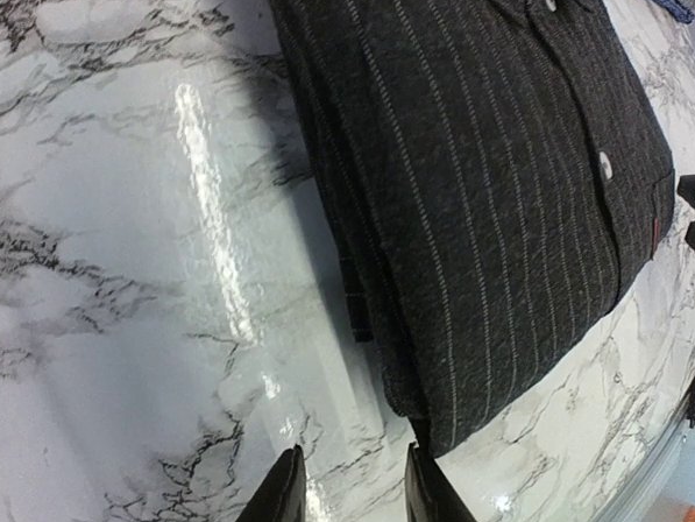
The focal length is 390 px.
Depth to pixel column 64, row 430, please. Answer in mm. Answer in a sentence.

From the viewpoint of this photo, pixel column 64, row 430 is 91 mm away.

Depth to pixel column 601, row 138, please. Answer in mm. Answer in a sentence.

From the viewpoint of this photo, pixel column 601, row 138 is 137 mm away.

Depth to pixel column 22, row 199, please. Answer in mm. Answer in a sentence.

From the viewpoint of this photo, pixel column 22, row 199 is 87 mm away.

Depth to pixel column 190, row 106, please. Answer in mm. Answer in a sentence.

From the viewpoint of this photo, pixel column 190, row 106 is 108 mm away.

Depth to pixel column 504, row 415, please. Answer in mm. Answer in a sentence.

From the viewpoint of this photo, pixel column 504, row 415 is 166 mm away.

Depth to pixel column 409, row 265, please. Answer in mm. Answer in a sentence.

From the viewpoint of this photo, pixel column 409, row 265 is 93 mm away.

